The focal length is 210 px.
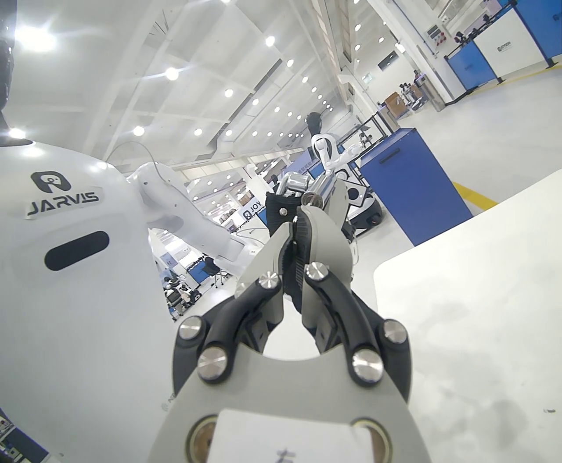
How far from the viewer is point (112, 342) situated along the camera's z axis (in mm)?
247

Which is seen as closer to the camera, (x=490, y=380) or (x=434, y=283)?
(x=490, y=380)

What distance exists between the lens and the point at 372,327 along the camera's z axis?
0.071 m

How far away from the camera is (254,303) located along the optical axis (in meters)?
0.079

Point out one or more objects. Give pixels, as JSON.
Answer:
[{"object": "key", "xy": [312, 199]}, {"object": "silver lock", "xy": [293, 181]}]

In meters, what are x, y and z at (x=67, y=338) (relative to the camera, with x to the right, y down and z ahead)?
(-0.234, 0.136, 0.214)

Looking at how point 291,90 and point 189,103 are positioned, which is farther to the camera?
point 291,90

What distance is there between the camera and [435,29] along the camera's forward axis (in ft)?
9.786

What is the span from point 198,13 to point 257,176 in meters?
3.387

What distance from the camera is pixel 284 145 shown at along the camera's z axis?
20.728ft

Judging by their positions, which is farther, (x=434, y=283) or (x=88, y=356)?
(x=434, y=283)

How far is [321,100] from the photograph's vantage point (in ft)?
19.835

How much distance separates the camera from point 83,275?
23.4 centimetres

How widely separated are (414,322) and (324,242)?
477 millimetres

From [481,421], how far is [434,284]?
11.73 inches

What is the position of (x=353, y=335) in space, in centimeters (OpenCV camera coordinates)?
(2.4, 3.7, 6.5)

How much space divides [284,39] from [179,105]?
2740 millimetres

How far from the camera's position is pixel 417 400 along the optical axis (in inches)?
11.95
